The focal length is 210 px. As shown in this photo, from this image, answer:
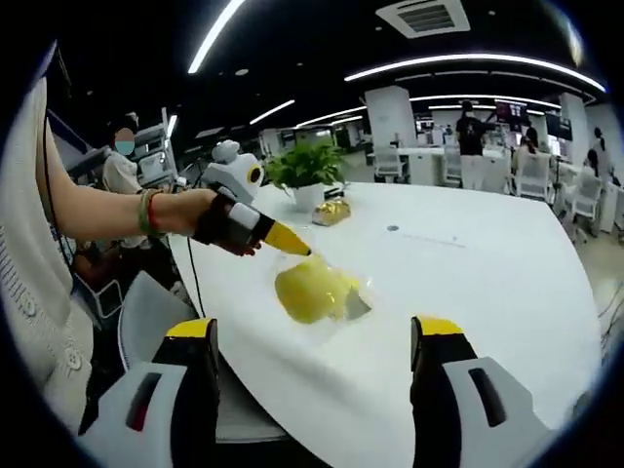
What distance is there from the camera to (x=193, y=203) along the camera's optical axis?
0.23 metres

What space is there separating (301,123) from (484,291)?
18.627 ft

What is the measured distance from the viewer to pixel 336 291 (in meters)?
0.22

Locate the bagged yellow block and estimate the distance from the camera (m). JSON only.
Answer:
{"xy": [310, 291], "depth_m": 0.215}

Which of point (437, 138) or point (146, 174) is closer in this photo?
point (146, 174)

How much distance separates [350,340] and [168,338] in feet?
0.98

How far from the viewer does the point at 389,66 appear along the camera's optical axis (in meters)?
2.94

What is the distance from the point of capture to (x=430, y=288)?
365 mm

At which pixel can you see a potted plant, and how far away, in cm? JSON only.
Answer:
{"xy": [307, 166], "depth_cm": 86.6}

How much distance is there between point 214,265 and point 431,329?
705 millimetres

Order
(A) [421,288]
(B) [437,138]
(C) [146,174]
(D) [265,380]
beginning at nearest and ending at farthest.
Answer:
(D) [265,380]
(A) [421,288]
(C) [146,174]
(B) [437,138]

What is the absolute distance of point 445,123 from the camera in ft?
13.91

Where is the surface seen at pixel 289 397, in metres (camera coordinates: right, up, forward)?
(-0.035, -0.240, 0.223)

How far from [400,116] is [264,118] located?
3678 millimetres

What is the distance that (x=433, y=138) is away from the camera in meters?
4.40

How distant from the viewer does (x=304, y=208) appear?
3.182ft

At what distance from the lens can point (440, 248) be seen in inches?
18.88

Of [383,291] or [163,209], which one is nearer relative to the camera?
[163,209]

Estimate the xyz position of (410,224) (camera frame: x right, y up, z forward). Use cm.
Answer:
(33.0, 1.9, 64.5)
